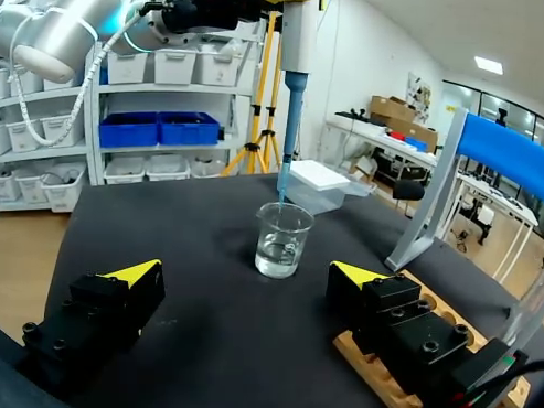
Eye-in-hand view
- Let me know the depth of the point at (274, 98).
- Measured from the camera, the point at (274, 98) is 1.82 metres away.
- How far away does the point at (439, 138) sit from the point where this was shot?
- The point at (439, 138) sits 4.55 metres from the camera.
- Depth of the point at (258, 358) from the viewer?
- Seen from the camera, the point at (258, 358) lies at a depth of 0.19 metres.
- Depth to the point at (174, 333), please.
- The point at (174, 333) appears at a camera distance of 0.20 metres.
